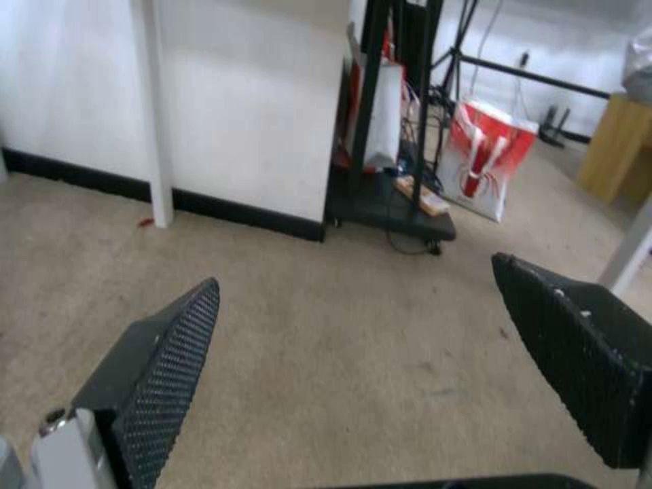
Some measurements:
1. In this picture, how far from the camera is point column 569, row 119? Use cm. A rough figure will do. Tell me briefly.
Relative to the camera, point column 569, row 119 sits at a depth of 268 centimetres.
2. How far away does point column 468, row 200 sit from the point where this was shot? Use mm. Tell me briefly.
Point column 468, row 200 appears at a camera distance of 1305 millimetres.
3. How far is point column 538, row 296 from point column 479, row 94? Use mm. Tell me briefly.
Point column 538, row 296 and point column 479, row 94 are 2989 millimetres apart.
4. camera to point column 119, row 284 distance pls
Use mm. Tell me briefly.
The camera sees point column 119, row 284 at a depth of 703 millimetres.
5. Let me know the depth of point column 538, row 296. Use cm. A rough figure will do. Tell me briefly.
Relative to the camera, point column 538, row 296 sits at a depth of 9 centimetres.
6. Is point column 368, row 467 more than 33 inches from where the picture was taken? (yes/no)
No
